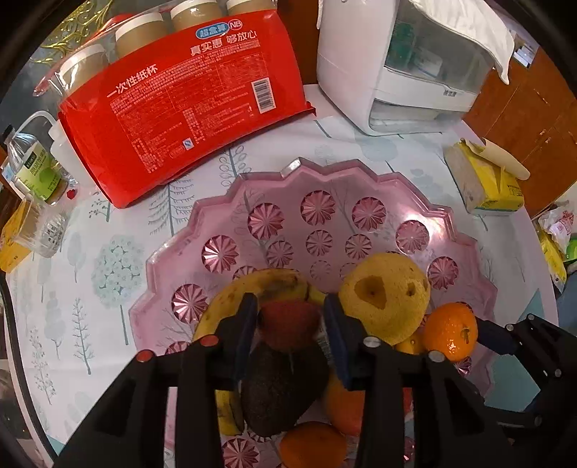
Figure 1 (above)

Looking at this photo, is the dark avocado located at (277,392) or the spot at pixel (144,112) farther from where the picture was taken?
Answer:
The spot at pixel (144,112).
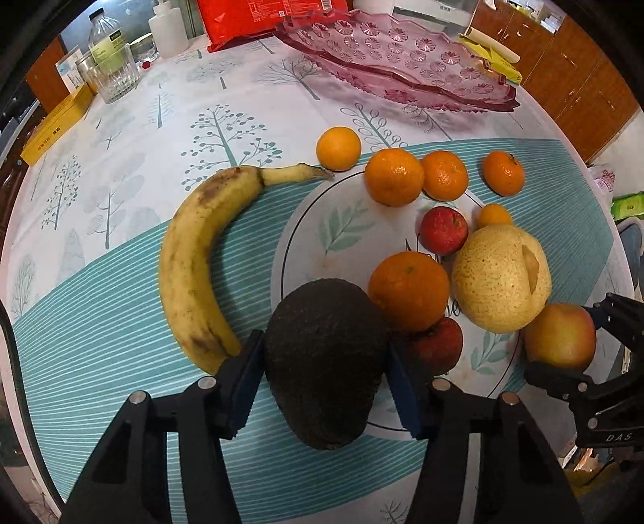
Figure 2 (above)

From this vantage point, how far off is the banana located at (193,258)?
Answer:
12.2 centimeters.
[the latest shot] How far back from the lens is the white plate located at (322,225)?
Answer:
16.3 centimeters.
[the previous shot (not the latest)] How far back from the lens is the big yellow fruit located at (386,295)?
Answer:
13.0 centimeters.
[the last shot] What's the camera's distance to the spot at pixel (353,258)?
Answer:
15.7 centimeters.
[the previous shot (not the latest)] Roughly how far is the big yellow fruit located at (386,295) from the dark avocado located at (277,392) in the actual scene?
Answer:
9.1 centimeters.
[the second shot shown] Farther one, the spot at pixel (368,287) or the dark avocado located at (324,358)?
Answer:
The spot at pixel (368,287).
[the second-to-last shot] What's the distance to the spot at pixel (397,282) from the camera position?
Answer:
12.8 centimeters.
